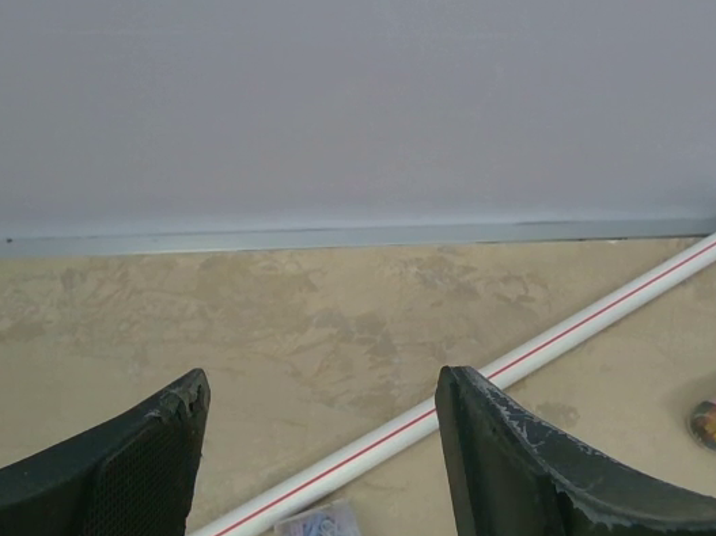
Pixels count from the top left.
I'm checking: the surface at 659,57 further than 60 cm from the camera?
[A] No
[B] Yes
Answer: A
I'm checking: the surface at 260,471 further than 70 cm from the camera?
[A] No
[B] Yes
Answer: A
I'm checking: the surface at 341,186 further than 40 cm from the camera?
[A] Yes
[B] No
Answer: A
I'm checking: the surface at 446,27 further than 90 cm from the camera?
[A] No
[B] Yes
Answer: A
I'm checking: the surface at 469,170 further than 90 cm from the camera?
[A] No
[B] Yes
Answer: A
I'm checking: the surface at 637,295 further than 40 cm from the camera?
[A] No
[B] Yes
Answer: B
